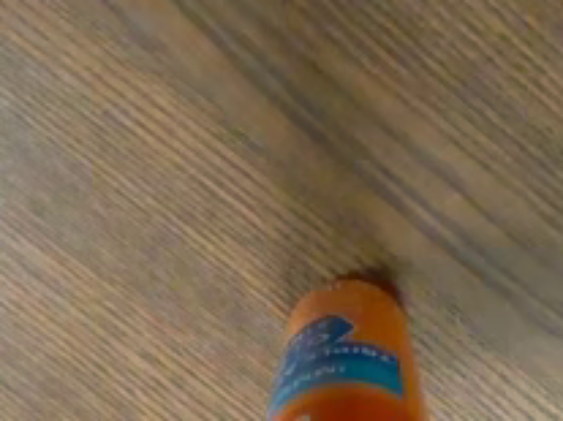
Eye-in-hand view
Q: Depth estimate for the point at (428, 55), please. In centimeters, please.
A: 19.2
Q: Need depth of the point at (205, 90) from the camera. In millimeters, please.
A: 201
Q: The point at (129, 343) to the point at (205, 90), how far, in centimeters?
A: 6.4
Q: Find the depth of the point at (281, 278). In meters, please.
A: 0.207
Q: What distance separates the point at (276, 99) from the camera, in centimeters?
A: 19.9
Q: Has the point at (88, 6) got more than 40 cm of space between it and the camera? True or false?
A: False.
